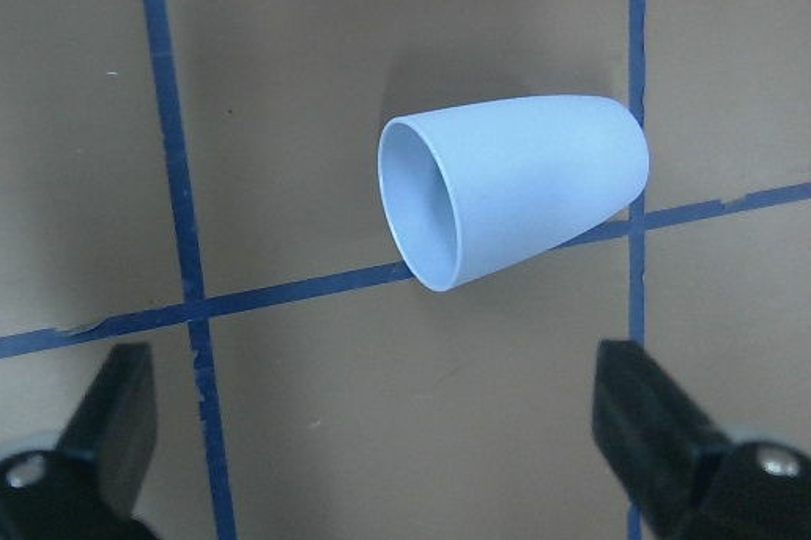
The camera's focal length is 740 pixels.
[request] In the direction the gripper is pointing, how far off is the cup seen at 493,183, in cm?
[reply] ~13.6 centimetres
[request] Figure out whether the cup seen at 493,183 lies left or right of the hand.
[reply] right
